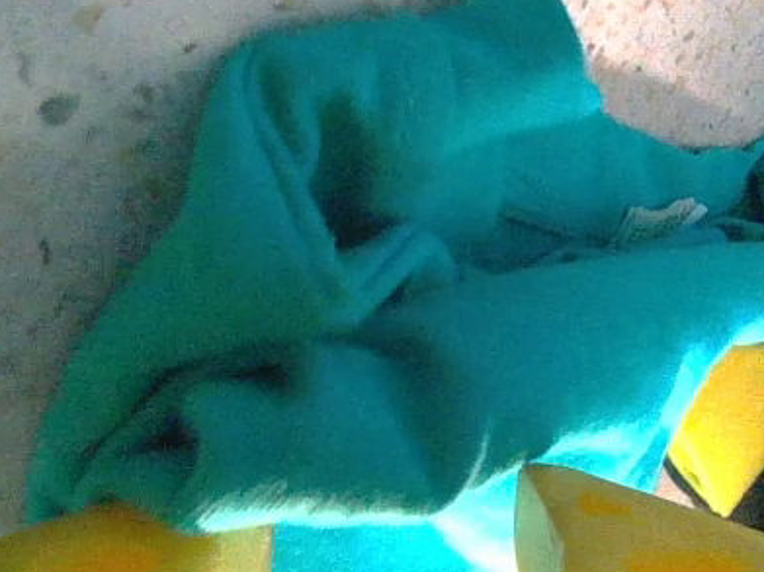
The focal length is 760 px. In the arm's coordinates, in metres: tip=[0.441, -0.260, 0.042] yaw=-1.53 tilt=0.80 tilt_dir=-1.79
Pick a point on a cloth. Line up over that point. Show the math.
Cloth: pixel (426, 278)
Going straight down, the gripper lands at: (265, 387)
Offset right in the picture ≈ 0.016 m
Offset up in the picture ≈ 0.020 m
Picture right, in the arm's axes = (cos(yaw), sin(yaw)) = (cos(-1.53), sin(-1.53)) = (0.041, -0.999)
Picture up, in the arm's axes = (-sin(yaw), cos(yaw)) = (0.999, 0.041)
Move = offset right × picture right + offset up × picture up = 0.016 × (0.041, -0.999) + 0.020 × (0.999, 0.041) = (0.021, -0.015) m
New position = tip + move = (0.441, -0.260) + (0.021, -0.015) = (0.462, -0.275) m
Distance to move = √(0.021² + (-0.015)²) = 0.026 m
Lined up before the move (within 0.02 m)? 0.026 ≥ 0.02, so no
